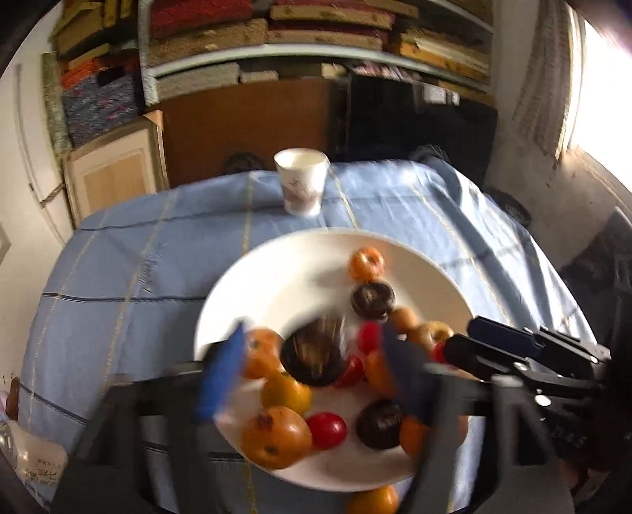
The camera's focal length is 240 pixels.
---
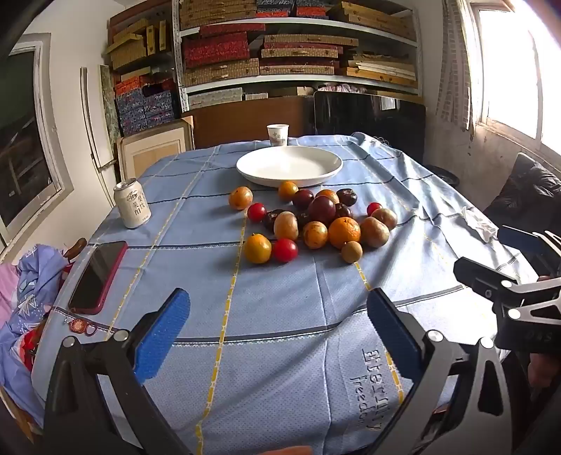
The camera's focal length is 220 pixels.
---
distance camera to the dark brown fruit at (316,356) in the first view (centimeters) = 10
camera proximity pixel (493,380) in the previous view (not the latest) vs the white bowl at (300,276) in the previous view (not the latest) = pixel (493,380) in the previous view (not the latest)
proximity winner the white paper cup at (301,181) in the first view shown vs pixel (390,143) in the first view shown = white paper cup at (301,181) in the first view shown
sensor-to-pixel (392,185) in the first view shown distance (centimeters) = 44
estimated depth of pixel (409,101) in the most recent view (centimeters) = 128
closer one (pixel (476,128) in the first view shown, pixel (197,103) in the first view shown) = pixel (197,103) in the first view shown
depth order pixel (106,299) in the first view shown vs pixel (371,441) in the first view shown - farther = pixel (106,299) in the first view shown
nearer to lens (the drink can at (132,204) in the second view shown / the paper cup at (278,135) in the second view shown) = drink can
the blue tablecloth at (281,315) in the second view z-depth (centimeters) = 21
